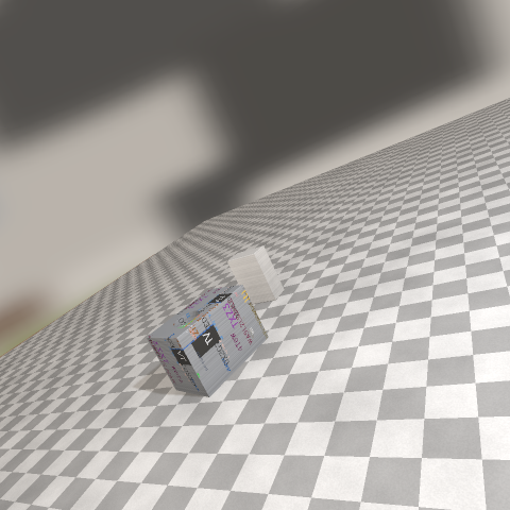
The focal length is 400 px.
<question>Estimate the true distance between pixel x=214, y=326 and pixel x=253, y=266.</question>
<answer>116 millimetres</answer>
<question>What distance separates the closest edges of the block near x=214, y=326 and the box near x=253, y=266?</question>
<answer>62 millimetres</answer>
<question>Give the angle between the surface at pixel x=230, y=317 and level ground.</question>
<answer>90°</answer>
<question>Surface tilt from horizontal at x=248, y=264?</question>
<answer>90°</answer>
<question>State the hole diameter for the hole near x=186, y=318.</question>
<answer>23 millimetres</answer>
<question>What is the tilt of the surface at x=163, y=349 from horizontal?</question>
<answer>90°</answer>
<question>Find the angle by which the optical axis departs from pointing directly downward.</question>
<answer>77°</answer>
